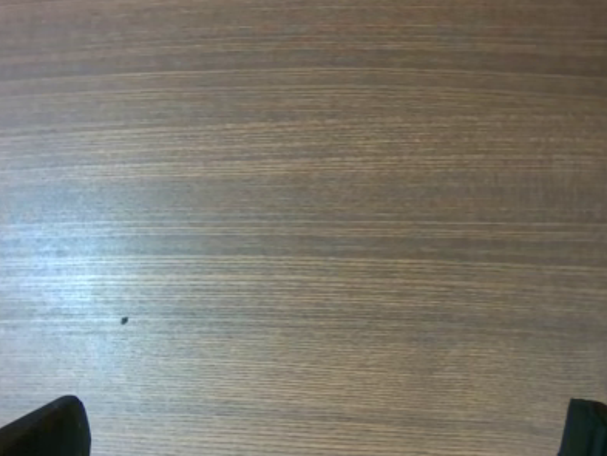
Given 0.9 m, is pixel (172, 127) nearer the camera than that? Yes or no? yes
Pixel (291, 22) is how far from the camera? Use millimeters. 361 mm
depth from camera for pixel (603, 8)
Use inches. 12.8 in
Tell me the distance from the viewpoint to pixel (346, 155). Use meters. 0.333 m
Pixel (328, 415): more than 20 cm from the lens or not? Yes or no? yes
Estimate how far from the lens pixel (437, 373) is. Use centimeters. 29.4 cm
